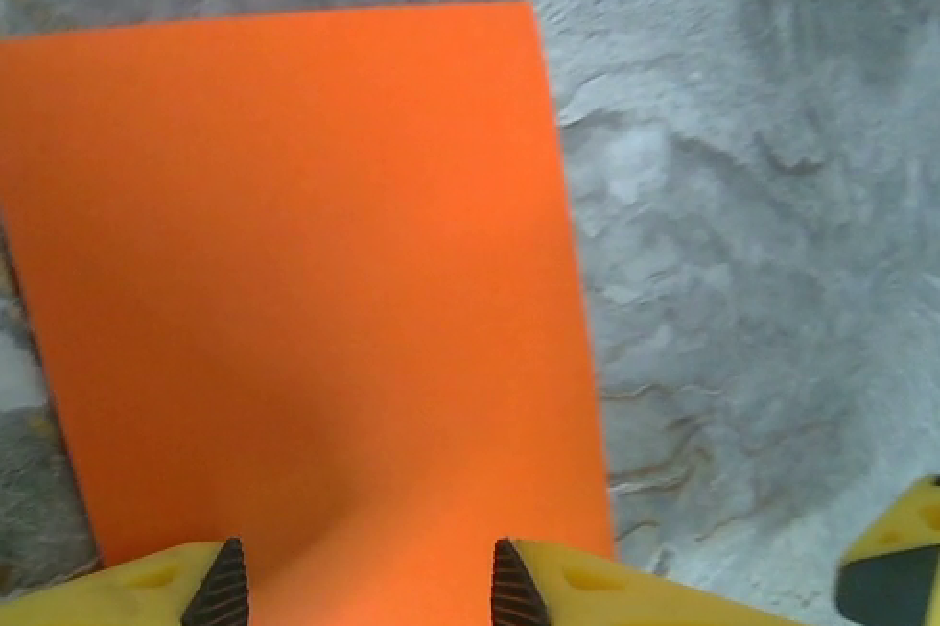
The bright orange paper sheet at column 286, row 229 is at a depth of ten centimetres.
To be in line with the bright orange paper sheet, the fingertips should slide one centimetre to the left.
